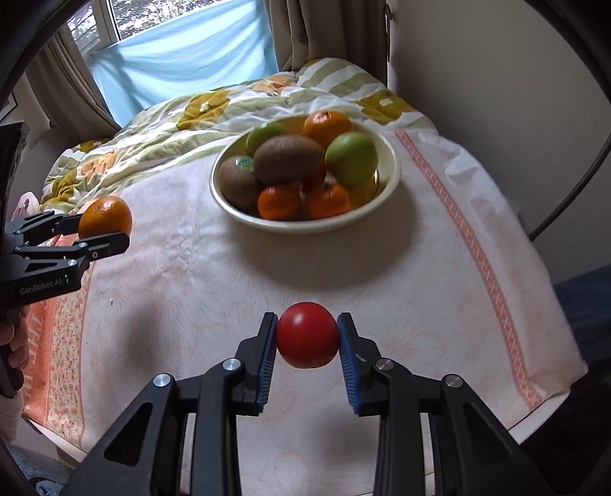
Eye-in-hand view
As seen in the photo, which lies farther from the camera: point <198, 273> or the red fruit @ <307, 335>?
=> Point <198, 273>
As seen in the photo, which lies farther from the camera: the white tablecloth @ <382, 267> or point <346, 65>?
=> Point <346, 65>
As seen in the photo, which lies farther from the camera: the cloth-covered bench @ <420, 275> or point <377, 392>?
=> The cloth-covered bench @ <420, 275>
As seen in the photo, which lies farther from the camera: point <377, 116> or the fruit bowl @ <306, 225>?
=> Point <377, 116>
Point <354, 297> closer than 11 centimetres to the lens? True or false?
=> False
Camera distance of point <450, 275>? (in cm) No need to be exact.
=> 18 centimetres
